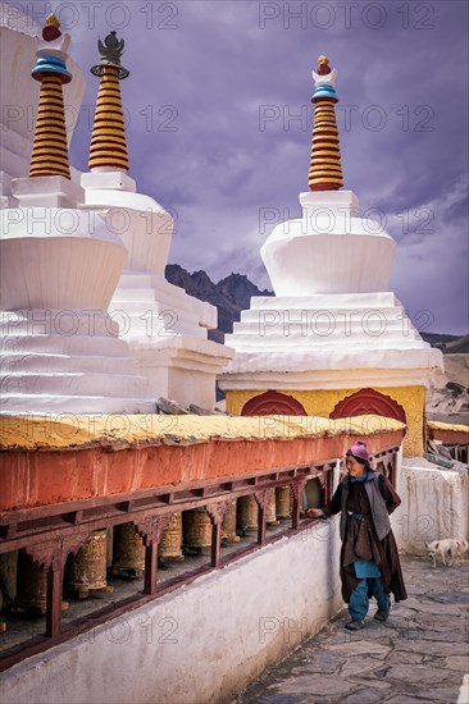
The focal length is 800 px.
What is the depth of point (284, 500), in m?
7.934
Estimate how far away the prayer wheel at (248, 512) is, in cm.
696.5
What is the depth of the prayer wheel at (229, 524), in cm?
634.4
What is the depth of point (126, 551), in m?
5.070
